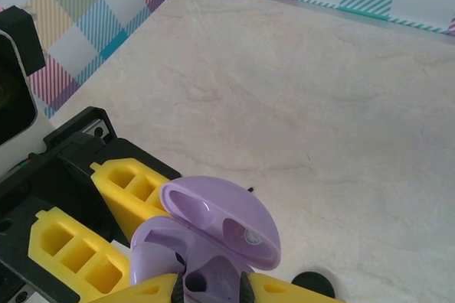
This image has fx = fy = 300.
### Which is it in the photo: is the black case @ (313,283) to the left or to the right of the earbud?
Right

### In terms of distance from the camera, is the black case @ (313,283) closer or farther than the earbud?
Farther

